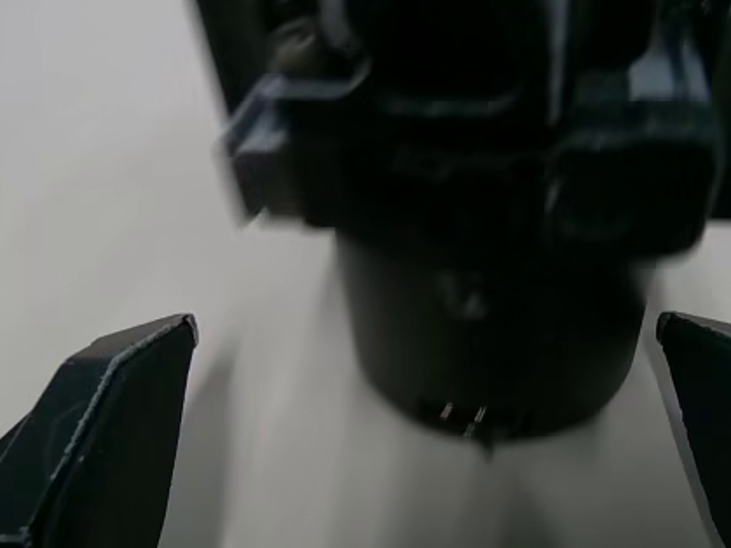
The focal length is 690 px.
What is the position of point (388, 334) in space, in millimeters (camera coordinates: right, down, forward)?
(3, 8, 90)

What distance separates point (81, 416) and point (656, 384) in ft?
0.27

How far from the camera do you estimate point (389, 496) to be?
9.5cm

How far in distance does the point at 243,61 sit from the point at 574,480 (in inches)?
2.73

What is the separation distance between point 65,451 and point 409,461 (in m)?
0.05

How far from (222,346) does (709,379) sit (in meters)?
0.07

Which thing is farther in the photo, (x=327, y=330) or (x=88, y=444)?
(x=327, y=330)

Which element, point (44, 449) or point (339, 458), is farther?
point (339, 458)

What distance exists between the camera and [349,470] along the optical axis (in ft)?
0.32

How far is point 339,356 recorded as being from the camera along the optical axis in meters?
0.11

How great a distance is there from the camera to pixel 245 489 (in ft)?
0.32

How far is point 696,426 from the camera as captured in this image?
0.290 ft

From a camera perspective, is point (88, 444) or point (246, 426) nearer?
point (88, 444)

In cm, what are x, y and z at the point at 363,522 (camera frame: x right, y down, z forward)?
(0.0, 3.4, 9.2)

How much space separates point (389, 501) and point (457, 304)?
32 mm

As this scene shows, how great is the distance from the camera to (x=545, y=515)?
91 mm

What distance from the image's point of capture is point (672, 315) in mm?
95

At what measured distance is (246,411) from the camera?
4.25 inches

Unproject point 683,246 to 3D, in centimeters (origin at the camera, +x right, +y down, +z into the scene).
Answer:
(3.0, -0.3, 6.4)

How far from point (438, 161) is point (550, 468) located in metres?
0.05

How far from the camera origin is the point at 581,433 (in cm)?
9.9
